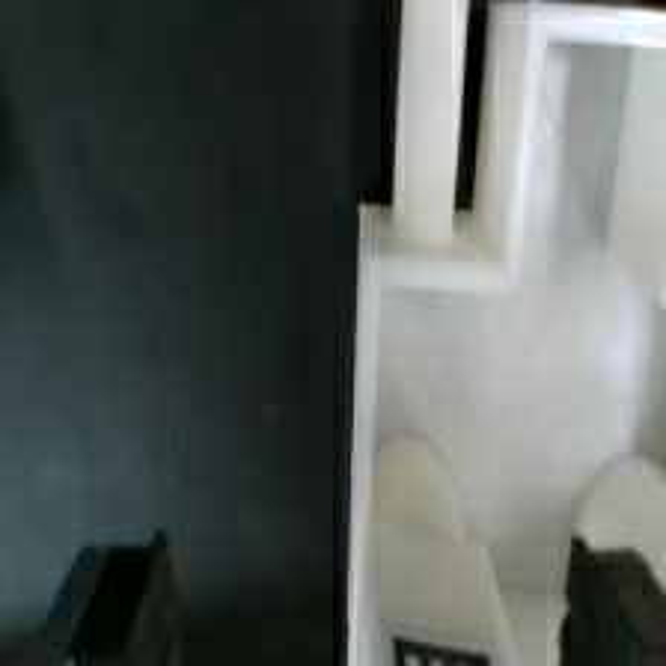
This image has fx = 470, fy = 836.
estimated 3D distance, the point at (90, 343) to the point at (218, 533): 2 in
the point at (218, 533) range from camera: 6 in
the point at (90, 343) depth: 6 in
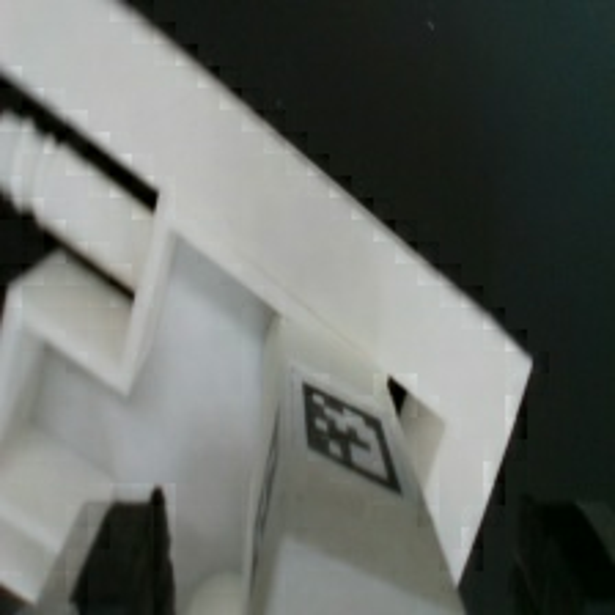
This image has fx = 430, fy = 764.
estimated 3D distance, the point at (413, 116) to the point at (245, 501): 4 in
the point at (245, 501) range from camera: 6 in
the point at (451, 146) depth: 6 in
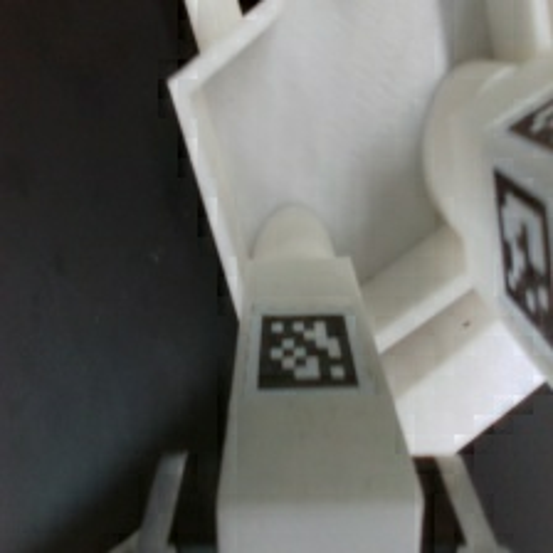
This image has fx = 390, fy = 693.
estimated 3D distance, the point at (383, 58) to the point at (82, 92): 4 in
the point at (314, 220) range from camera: 6 in
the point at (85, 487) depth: 7 in
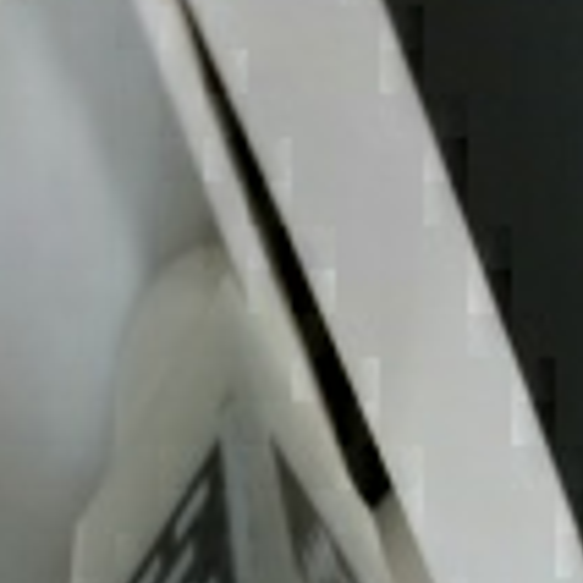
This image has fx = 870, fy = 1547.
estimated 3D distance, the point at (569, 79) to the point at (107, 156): 3 in
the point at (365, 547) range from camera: 5 in
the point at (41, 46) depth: 5 in
